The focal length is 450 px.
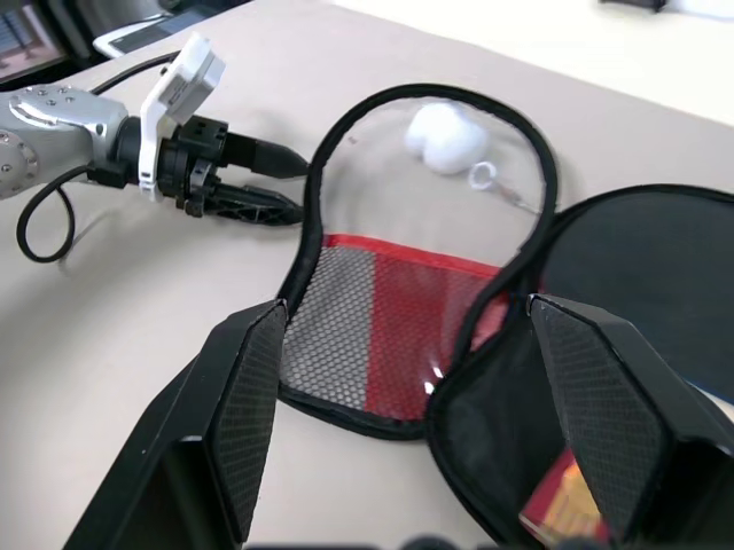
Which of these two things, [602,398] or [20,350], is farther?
[20,350]

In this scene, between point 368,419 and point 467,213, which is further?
point 467,213

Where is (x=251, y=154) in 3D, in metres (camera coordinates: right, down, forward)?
(-0.087, -0.097, 0.360)

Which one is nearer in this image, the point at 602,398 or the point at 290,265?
the point at 602,398

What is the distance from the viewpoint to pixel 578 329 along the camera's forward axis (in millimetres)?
84

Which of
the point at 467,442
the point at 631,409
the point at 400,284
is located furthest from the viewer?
the point at 400,284

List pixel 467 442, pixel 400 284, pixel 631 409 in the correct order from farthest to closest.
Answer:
pixel 400 284
pixel 467 442
pixel 631 409

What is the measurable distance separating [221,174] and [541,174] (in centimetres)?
26.5

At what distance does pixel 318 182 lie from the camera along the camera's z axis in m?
0.340

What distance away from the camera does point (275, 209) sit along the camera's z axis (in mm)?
344

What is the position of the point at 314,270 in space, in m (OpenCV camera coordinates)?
(-0.031, -0.003, 0.309)

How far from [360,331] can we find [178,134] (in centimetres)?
19.1

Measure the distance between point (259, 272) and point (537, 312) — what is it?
0.841 ft

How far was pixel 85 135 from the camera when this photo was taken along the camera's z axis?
30.3 cm

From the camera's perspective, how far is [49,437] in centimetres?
26.5

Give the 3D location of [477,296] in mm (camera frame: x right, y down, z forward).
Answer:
(72, 13, 277)

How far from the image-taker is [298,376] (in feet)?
0.862

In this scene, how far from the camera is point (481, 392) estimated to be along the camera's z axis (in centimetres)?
23.8

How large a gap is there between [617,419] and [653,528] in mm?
15

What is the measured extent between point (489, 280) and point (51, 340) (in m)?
0.303

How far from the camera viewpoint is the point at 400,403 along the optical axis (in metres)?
0.250

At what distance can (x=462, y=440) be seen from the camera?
0.738ft

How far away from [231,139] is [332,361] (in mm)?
197
